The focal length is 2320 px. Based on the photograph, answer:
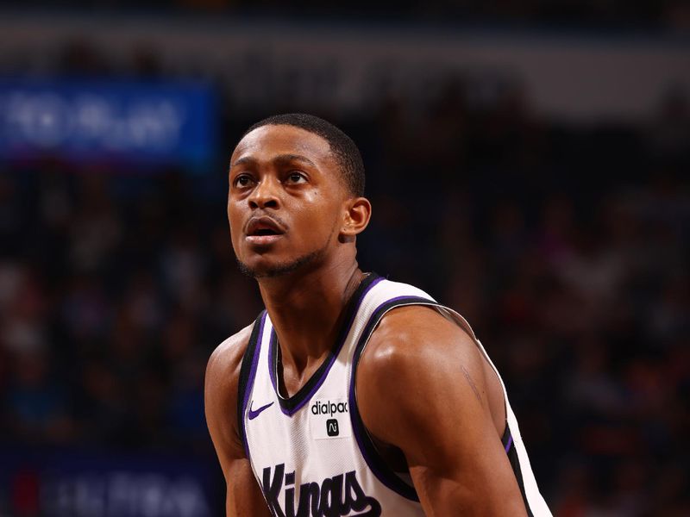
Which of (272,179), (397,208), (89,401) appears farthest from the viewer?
(397,208)

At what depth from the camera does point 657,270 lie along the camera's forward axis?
2006 cm

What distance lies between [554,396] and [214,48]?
21.1ft

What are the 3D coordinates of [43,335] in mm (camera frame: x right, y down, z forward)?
(-2318, 594, 17859)

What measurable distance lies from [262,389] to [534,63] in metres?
16.6

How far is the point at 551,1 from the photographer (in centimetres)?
2327

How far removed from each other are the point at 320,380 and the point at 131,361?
1126 centimetres

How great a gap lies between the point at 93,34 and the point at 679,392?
699 cm

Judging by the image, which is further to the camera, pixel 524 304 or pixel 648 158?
pixel 648 158

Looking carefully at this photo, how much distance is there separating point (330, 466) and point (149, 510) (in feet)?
34.6

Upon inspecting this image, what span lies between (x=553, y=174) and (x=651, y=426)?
16.3 feet

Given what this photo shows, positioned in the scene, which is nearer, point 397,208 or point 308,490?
point 308,490

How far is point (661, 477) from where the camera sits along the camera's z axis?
16375mm

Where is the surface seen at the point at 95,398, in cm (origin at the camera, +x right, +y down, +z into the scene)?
(-183, 103, 1702)

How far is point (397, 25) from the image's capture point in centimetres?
2273

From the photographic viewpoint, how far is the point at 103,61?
20.8 metres

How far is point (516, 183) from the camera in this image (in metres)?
21.2

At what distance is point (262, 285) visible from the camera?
20.9 feet

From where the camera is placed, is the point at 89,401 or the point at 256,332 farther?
the point at 89,401

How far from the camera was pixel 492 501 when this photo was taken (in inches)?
207

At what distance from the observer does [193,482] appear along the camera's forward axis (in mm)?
16281

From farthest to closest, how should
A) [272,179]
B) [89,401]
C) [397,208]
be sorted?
[397,208], [89,401], [272,179]

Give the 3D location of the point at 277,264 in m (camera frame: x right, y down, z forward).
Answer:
(-0.18, 0.01, 6.08)
